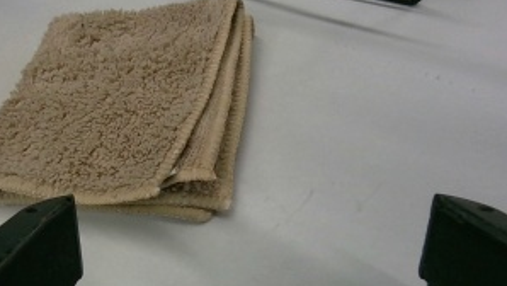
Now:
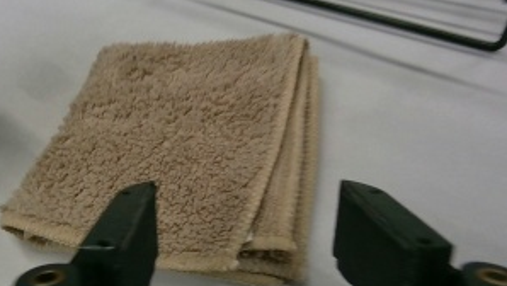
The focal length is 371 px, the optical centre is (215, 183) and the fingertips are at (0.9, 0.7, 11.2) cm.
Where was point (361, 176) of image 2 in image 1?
[288, 120]
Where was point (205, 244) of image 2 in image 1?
[134, 179]
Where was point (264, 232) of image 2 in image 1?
[188, 166]
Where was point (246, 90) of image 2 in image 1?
[183, 47]
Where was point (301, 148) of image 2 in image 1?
[230, 96]
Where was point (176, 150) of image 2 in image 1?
[116, 104]
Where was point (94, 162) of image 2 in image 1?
[41, 120]
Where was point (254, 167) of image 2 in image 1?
[184, 113]
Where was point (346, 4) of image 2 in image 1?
out of view
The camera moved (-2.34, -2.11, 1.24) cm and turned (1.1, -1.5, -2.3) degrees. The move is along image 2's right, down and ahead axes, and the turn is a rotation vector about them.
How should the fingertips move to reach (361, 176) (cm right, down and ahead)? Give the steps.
Match in image 1: (288, 120)
Lens distortion: small
Corrected for the turn = (288, 120) rotated by (-1.1, 1.5, 2.3) degrees = (300, 130)
Disparity in x = 300 − 361 = -61 px
Pixels from centre = 300 − 215 = 85 px
Depth = (focal length × move right − pixels from centre × move ahead) / disparity = (371 × (-2.34) − 85 × 1.24) / (-61) = (-868.14 − 105.4) / (-61) = -973.54 / (-61) = 16.0 cm
Right of the camera = (x − centre x) × depth / focal length = (361 − 215) × 16.0 / 371 = 6.3 cm
Down from the camera = (y − centre y) × depth / focal length = (176 − 183) × 16.0 / 371 = -0.3 cm
Offset = (right, down, depth) − fingertips = (6.3, -0.3, 16.0) − (0.9, 0.7, 11.2) = (5.4, -1.0, 4.8) cm
Between the fingers? no
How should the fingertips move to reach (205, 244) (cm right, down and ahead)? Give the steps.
Match in image 1: (134, 179)
Lens distortion: small
Corrected for the turn = (134, 179) rotated by (-1.1, 1.5, 2.3) degrees = (144, 183)
Disparity in x = 144 − 205 = -61 px
Pixels from centre = 144 − 215 = -71 px
Depth = (focal length × move right − pixels from centre × move ahead) / disparity = (371 × (-2.34) − (-71) × 1.24) / (-61) = (-868.14 − (-88.04)) / (-61) = -780.1 / (-61) = 12.8 cm
Right of the camera = (x − centre x) × depth / focal length = (205 − 215) × 12.8 / 371 = -0.3 cm
Down from the camera = (y − centre y) × depth / focal length = (244 − 183) × 12.8 / 371 = 2.1 cm
Offset = (right, down, depth) − fingertips = (-0.3, 2.1, 12.8) − (0.9, 0.7, 11.2) = (-1.2, 1.4, 1.6) cm
Between the fingers? no
